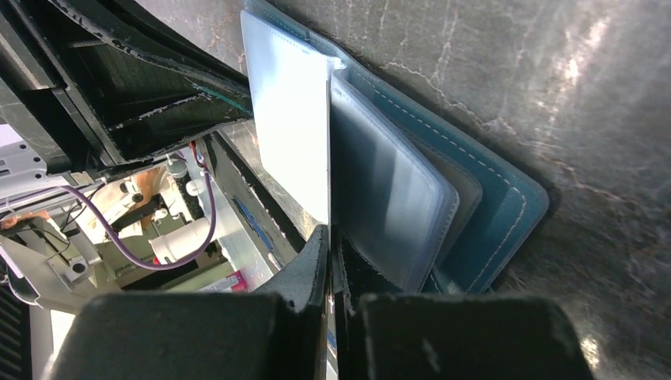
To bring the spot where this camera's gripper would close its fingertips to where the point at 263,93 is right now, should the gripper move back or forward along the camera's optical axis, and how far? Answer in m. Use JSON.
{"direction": "forward", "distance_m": 0.025}

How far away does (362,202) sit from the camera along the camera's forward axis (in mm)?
128

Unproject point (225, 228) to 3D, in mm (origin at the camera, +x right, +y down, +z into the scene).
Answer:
(-207, 71, 654)

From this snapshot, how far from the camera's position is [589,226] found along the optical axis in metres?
0.073

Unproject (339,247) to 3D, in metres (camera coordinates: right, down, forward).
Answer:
(0.002, 0.018, 0.112)

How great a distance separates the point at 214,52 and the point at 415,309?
0.282 metres

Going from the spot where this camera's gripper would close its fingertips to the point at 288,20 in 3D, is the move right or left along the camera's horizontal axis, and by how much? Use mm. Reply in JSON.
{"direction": "left", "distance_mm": 18}

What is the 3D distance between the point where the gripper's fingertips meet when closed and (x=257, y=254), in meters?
0.317

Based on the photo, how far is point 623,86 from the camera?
58 mm

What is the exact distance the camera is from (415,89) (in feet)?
0.329

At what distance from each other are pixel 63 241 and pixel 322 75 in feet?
3.144

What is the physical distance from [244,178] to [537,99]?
0.312m

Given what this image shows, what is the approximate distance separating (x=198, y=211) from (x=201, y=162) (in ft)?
1.607

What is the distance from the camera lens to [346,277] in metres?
0.088

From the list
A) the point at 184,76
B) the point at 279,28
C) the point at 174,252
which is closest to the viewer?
the point at 279,28

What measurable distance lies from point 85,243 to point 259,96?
35.55 inches

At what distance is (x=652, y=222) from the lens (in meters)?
0.062

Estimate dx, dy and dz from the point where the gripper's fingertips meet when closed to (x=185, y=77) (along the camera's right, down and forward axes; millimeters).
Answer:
(-72, -73, 17)

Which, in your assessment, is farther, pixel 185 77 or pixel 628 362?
pixel 185 77

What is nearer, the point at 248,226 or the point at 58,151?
the point at 58,151

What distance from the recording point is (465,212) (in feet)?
0.319

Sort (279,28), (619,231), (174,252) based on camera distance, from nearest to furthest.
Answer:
(619,231) < (279,28) < (174,252)

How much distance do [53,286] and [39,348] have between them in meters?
3.353

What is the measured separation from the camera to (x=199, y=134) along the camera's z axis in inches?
7.57

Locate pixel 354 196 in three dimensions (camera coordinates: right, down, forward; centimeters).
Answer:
(0.8, 0.2, 13.3)

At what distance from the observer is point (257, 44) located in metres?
0.161

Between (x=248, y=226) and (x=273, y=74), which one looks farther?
(x=248, y=226)
